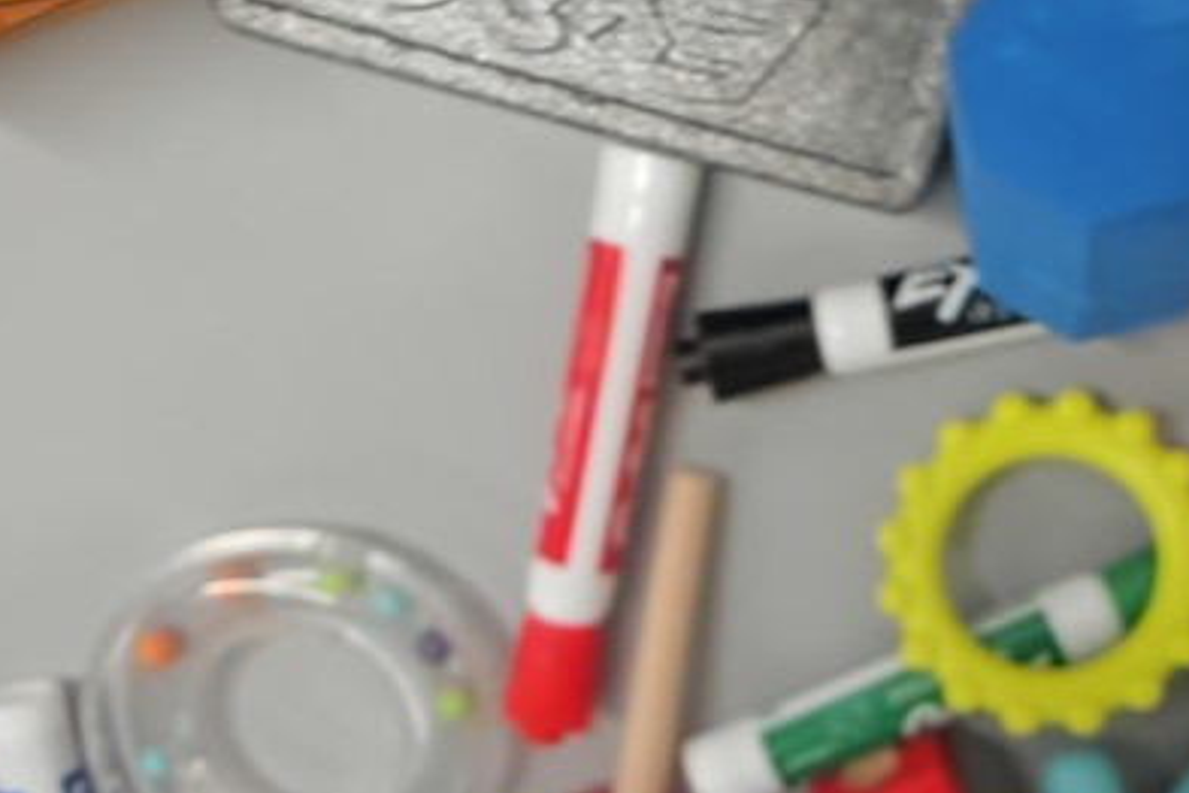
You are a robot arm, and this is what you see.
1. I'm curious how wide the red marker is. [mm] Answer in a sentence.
The red marker is approximately 17 mm in width.
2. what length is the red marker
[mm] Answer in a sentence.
The estimate for the length of the red marker is 121 mm.
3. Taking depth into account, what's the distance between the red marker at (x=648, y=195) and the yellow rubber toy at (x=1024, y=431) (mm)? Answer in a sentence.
The real-world distance between the red marker at (x=648, y=195) and the yellow rubber toy at (x=1024, y=431) is approximately 84 mm.
